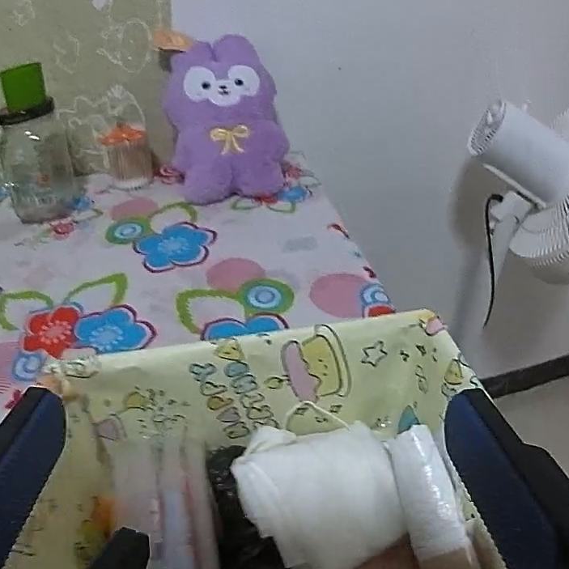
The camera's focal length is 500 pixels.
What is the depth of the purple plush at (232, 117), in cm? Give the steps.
Actual span ≈ 11.7 cm
Edge pixels: (177, 128), (274, 110)
Apparent span = √((274 - 177)² + (128 - 110)²) = 99 px
Distance from the camera = focal length · actual span / apparent span = 500 · 11.7 / 99 = 59.1 cm
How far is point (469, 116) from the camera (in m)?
0.723
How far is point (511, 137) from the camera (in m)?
0.567
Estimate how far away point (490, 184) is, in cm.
79.5
